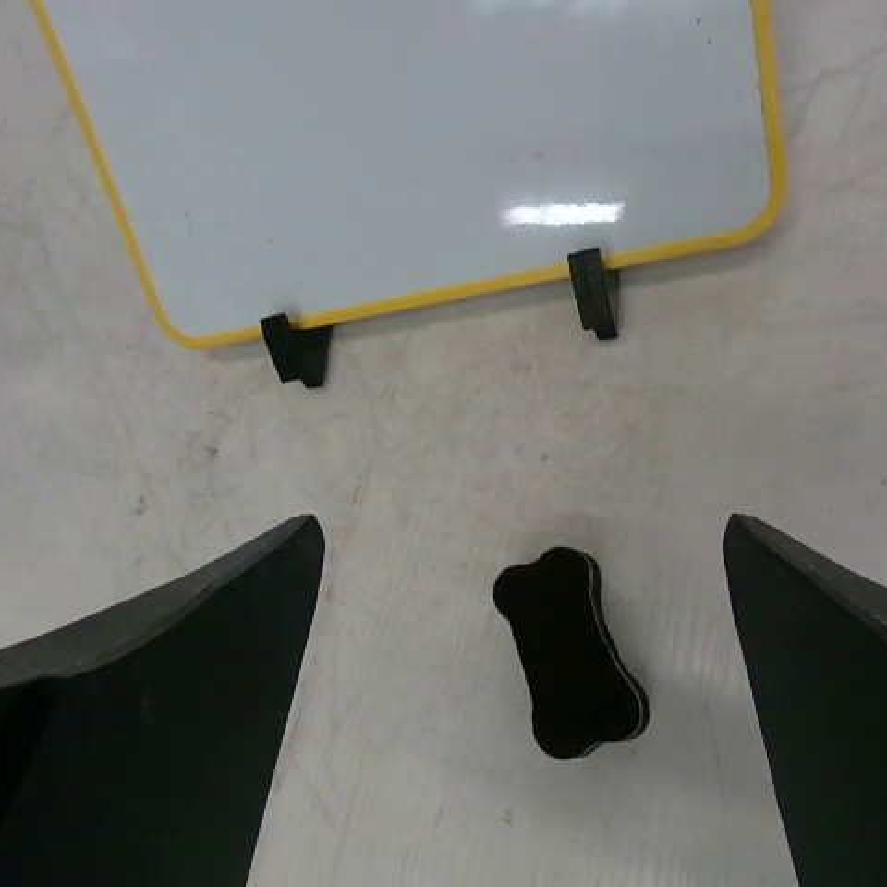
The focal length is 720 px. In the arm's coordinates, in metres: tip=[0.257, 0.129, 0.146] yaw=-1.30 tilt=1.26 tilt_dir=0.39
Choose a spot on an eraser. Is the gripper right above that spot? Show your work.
Eraser: at (573, 655)
Going straight down, the gripper lands at: (645, 623)
Error right in the image ≈ -0.023 m
Error up in the image ≈ -0.012 m
Image right, in the arm's axes = (cos(yaw), sin(yaw)) = (cos(-1.30), sin(-1.30)) = (0.267, -0.964)
Image up, in the arm's axes = (-sin(yaw), cos(yaw)) = (0.964, 0.267)
Move = error right × image right + error up × image up = -0.023 × (0.267, -0.964) + (-0.012) × (0.964, 0.267) = (-0.018, 0.019) m
Target = tip + move = (0.257, 0.129) + (-0.018, 0.019) = (0.239, 0.148) m
Distance to move = √((-0.018)² + 0.019²) = 0.026 m
Lined up (within 0.02 m)? 0.026 ≥ 0.02, so no
